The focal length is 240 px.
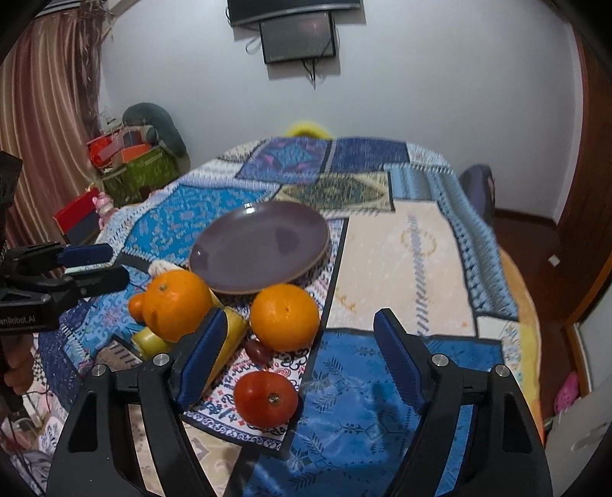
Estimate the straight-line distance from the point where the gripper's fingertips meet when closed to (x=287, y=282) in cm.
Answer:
12.0

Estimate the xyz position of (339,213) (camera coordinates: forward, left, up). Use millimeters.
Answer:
(383, -66, 67)

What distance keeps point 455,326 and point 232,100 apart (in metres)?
1.568

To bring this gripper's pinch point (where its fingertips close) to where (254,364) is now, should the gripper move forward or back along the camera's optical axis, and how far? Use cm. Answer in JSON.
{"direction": "forward", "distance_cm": 7.0}

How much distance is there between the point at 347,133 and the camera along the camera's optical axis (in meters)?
1.242

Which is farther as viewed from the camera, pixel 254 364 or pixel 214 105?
pixel 214 105

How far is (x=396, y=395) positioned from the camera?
6.43 inches

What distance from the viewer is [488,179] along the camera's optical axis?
98.5 centimetres

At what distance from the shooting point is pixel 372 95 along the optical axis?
105.8 centimetres

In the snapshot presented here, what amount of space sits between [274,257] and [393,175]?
350mm

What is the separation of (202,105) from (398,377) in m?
1.714

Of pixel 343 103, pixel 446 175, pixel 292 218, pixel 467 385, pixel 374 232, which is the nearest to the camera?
pixel 467 385

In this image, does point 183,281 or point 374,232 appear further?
point 374,232

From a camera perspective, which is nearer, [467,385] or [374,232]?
[467,385]

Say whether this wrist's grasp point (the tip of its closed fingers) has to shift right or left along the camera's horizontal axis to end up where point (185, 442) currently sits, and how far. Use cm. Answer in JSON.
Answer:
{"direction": "left", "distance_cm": 3.1}

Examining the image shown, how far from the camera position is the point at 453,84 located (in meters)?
0.858

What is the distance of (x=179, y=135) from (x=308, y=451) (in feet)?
5.874

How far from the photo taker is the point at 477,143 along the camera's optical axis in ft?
3.374

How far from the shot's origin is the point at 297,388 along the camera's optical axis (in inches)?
7.17

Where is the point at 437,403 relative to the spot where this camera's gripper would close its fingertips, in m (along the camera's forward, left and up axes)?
(-0.080, -0.039, -0.007)

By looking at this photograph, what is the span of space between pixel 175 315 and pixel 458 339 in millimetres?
264

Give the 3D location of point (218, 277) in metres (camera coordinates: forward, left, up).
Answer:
(0.284, 0.100, -0.030)

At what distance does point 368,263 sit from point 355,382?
15.2 cm

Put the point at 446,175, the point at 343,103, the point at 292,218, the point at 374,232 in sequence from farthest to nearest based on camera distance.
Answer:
1. the point at 343,103
2. the point at 446,175
3. the point at 292,218
4. the point at 374,232

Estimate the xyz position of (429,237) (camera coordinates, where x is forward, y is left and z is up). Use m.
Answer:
(0.305, -0.188, 0.024)

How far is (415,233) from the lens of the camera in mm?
313

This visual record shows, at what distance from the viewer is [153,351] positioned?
192 millimetres
